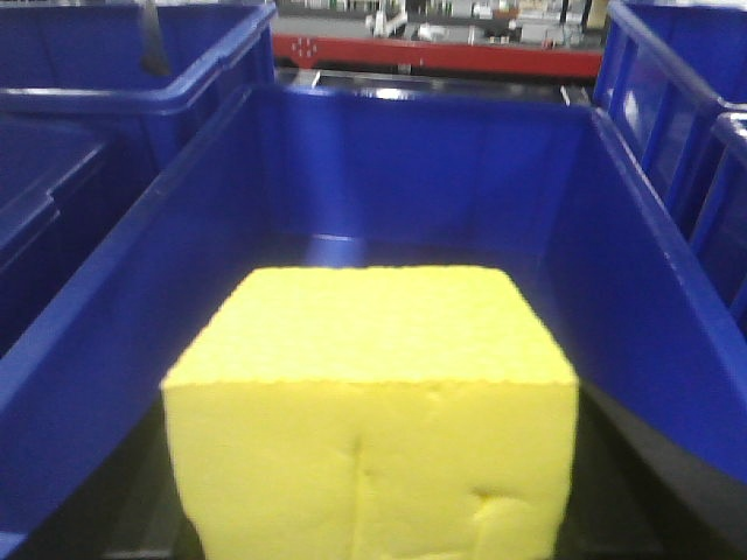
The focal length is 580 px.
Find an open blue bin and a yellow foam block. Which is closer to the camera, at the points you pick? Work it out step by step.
Open blue bin: at (105, 316), depth ~ 32.7 cm
Yellow foam block: at (370, 408), depth ~ 7.5 cm
Depths: 7.5 < 32.7
Closer: yellow foam block
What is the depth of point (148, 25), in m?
0.705
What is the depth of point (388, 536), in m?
0.081
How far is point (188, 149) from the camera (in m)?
0.454
